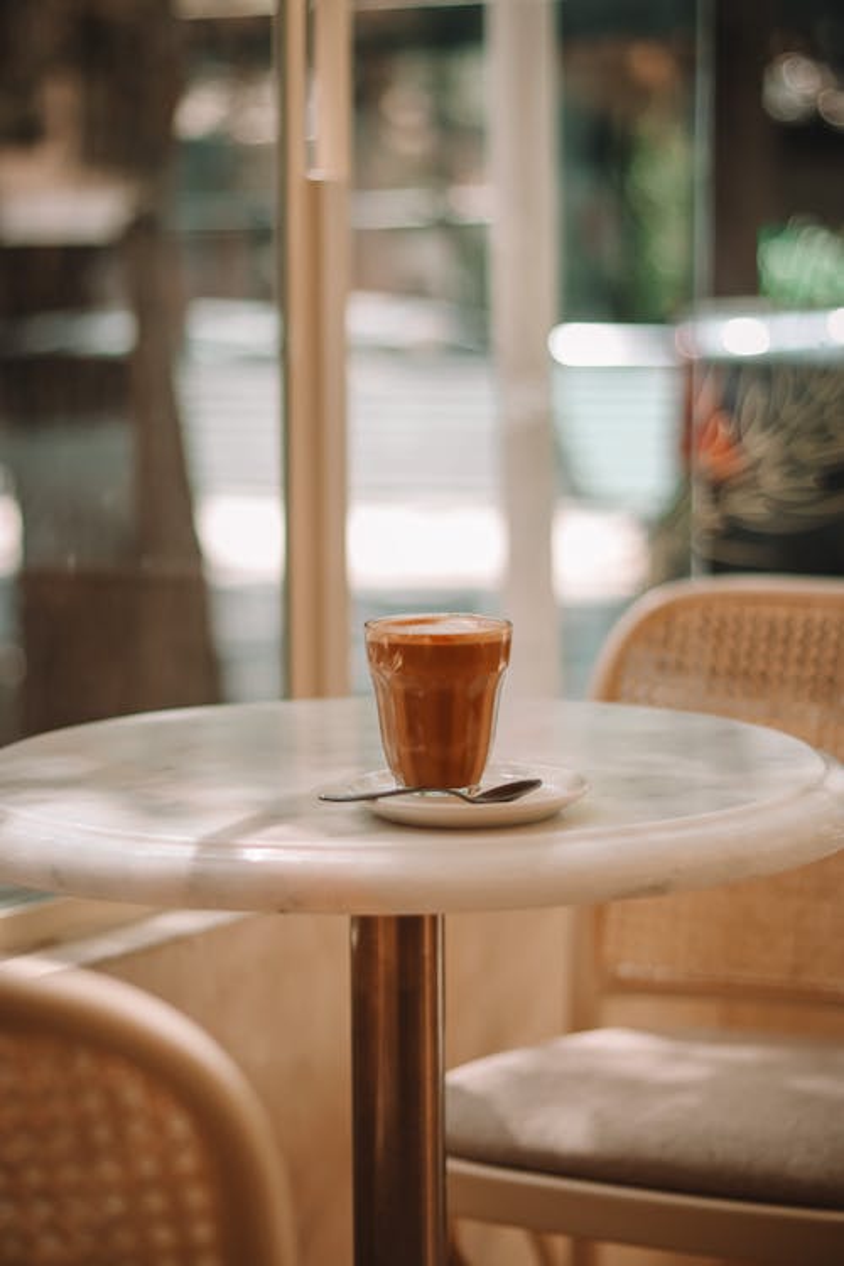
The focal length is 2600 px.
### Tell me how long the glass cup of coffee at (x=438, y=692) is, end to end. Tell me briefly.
Looks like 0.09 m.

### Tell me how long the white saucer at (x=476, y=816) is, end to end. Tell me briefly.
Looks like 0.13 m.

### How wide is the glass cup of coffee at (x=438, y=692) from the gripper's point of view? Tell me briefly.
roughly 0.06 m

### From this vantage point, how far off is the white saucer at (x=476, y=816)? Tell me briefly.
Around 1.31 m.

